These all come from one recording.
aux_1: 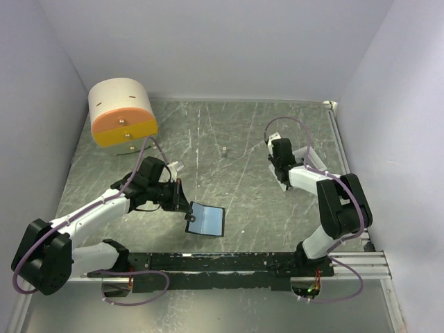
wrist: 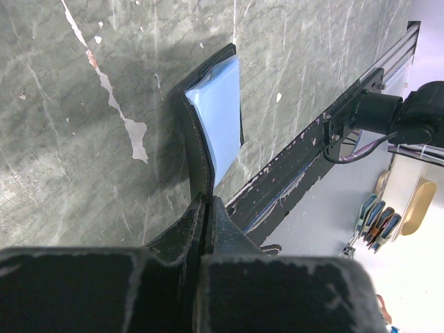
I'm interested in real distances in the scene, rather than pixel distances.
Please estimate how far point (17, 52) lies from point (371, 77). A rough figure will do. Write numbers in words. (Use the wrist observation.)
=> twenty inches
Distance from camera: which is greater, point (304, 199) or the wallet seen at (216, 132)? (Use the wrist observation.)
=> point (304, 199)
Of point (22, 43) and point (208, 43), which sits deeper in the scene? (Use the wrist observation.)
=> point (208, 43)
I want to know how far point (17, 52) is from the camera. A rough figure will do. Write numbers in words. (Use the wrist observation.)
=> five inches
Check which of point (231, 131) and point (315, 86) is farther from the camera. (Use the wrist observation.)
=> point (315, 86)
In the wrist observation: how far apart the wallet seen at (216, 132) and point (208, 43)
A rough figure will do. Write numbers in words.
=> three inches
